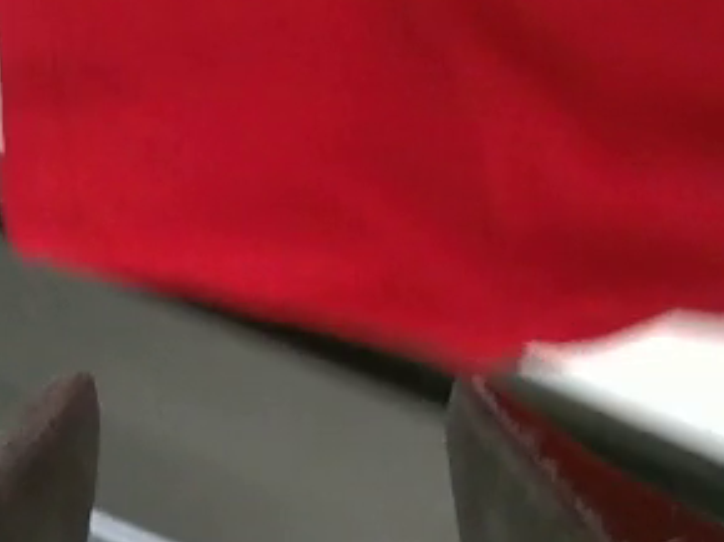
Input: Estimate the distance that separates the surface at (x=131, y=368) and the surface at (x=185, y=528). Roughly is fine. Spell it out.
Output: seventy-two millimetres
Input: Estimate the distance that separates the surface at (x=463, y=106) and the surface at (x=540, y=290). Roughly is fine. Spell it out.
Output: sixty-four millimetres
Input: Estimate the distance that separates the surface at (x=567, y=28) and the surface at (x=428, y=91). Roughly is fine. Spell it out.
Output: forty-two millimetres
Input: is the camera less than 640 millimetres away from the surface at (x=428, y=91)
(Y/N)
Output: Y
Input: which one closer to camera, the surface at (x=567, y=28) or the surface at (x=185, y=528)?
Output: the surface at (x=567, y=28)
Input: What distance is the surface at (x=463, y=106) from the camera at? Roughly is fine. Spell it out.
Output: two hundred ninety millimetres
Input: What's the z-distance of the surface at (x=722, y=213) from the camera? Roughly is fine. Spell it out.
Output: two hundred eighty-three millimetres
